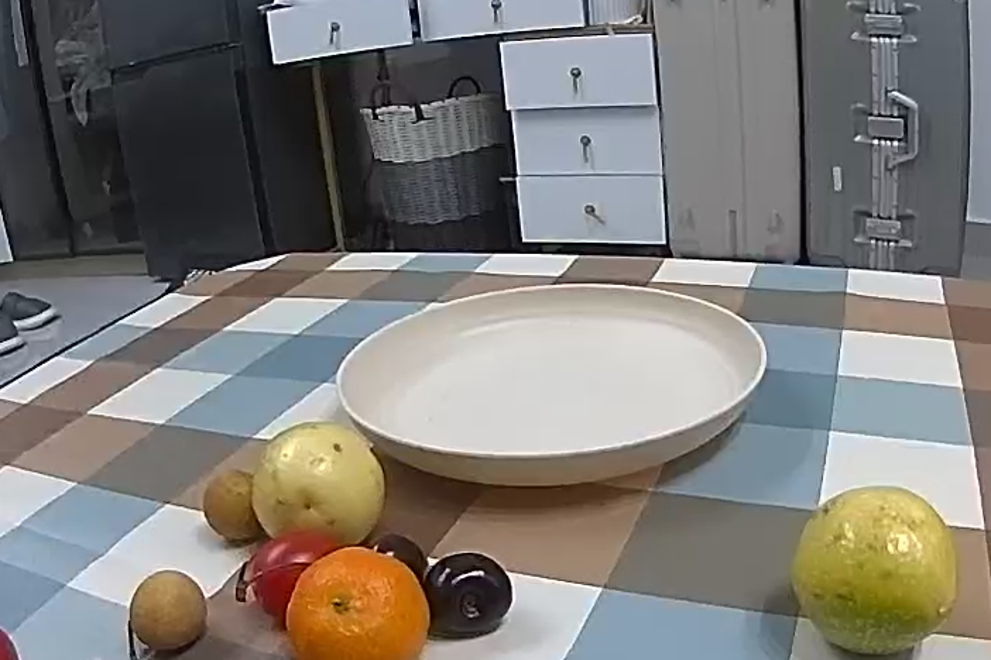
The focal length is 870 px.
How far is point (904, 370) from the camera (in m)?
0.451
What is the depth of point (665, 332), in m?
0.497
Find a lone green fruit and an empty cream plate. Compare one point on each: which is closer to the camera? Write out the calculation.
Lone green fruit: at (871, 569), depth ≈ 23.7 cm
Empty cream plate: at (549, 375), depth ≈ 47.4 cm
Depths: 23.7 < 47.4
Closer to the camera: lone green fruit
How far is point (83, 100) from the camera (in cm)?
266.4
